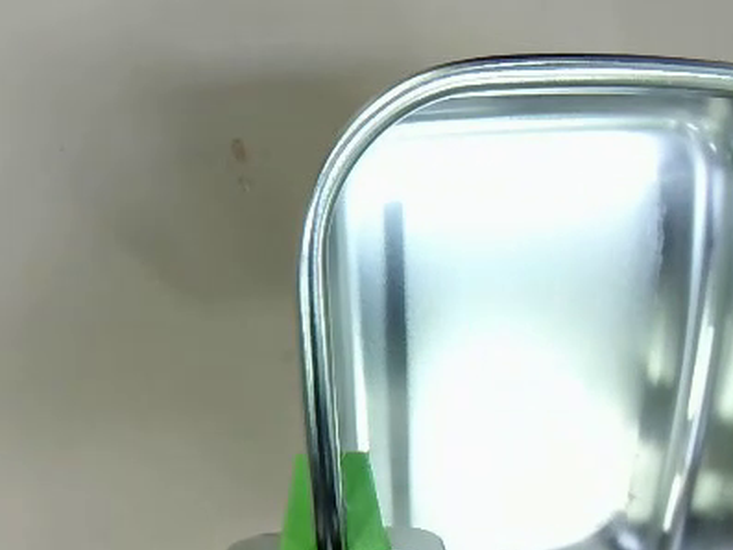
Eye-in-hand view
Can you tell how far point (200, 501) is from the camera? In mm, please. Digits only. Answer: 293
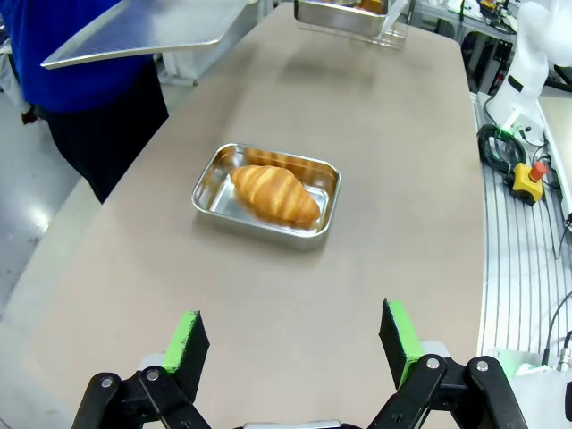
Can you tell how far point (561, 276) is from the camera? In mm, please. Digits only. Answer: 548
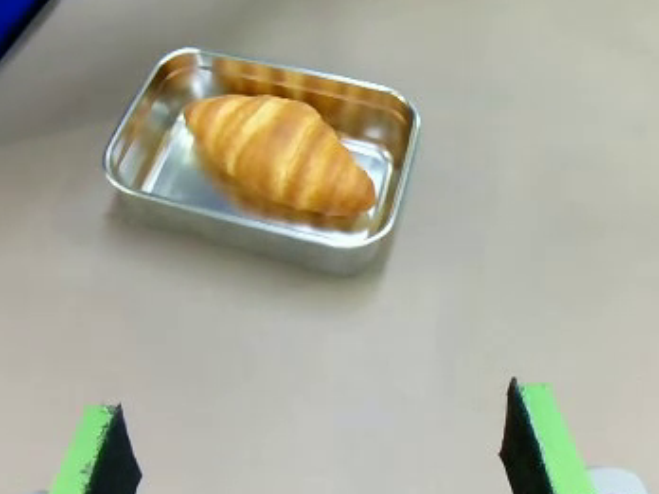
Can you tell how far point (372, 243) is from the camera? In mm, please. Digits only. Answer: 391
